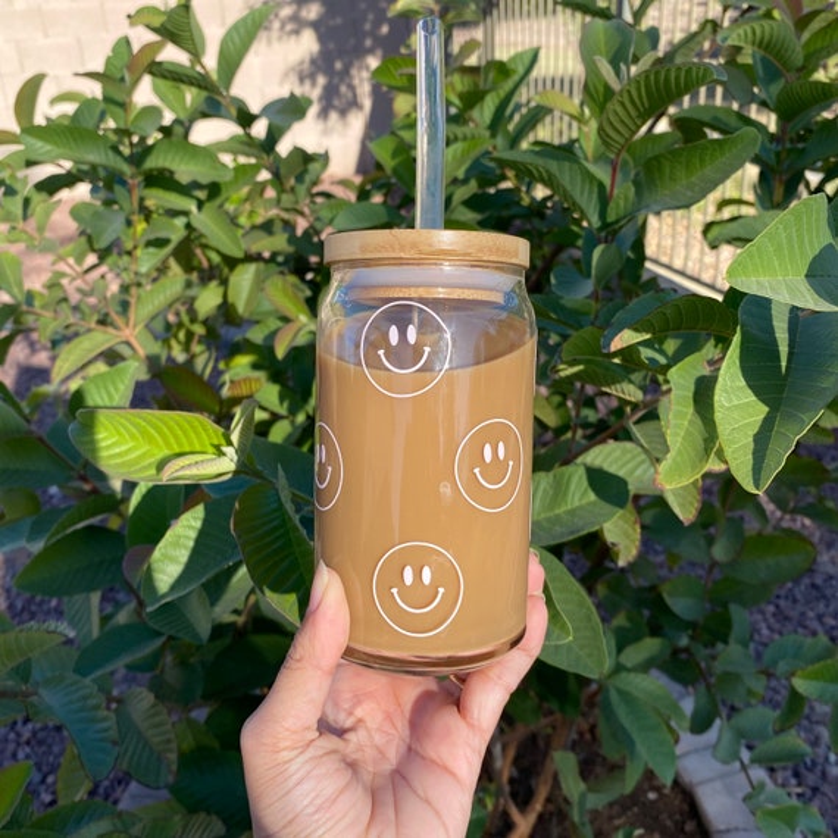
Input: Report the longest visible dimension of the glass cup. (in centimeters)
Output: 15.0
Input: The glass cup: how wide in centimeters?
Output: 7.3
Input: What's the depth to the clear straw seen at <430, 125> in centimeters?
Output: 43.4
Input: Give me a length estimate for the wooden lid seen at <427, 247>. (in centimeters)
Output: 6.7
